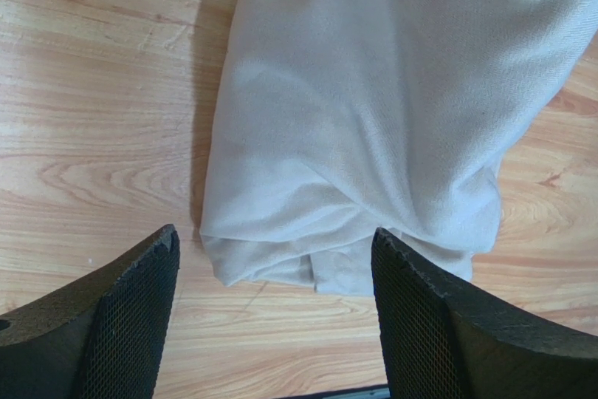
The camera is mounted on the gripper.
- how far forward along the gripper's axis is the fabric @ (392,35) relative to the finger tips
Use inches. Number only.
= 4.6
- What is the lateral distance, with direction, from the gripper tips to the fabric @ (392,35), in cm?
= 5.5 to the right
